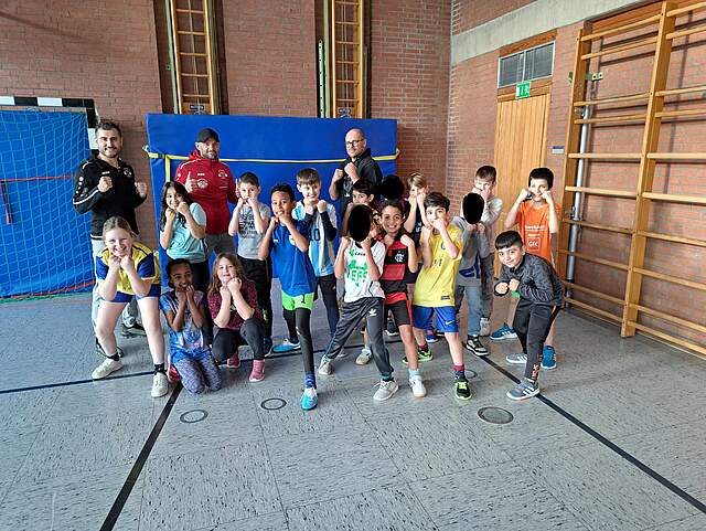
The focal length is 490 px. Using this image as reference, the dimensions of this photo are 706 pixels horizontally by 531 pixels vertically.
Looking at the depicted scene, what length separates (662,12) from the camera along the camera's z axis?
3.73 m

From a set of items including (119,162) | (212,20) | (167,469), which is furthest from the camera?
(212,20)

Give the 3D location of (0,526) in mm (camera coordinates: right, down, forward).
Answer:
(-1512, 1117, 2092)

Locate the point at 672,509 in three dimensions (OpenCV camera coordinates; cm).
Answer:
(141, 108, 215)

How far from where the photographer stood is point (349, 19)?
257 inches

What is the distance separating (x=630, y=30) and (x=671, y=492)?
12.1ft

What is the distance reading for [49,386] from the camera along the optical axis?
333 cm

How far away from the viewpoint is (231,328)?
11.3ft

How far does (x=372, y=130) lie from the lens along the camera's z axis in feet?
20.9

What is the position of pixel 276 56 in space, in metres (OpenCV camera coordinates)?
(-0.99, -2.68, 6.27)

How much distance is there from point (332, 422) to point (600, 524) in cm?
144

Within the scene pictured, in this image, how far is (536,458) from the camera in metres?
2.53

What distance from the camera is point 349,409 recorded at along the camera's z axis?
3.03 m

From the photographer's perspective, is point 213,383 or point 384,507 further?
point 213,383

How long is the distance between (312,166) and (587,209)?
3.23 metres

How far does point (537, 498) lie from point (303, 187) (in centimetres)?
219

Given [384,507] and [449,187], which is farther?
[449,187]

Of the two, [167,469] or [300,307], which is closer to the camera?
[167,469]

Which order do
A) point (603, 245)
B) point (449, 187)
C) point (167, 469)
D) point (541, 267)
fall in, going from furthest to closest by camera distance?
point (449, 187)
point (603, 245)
point (541, 267)
point (167, 469)

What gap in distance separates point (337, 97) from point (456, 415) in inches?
196

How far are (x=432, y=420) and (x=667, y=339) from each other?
90.9 inches

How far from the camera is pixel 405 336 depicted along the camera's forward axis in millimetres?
3100

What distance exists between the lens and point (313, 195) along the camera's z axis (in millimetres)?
3219
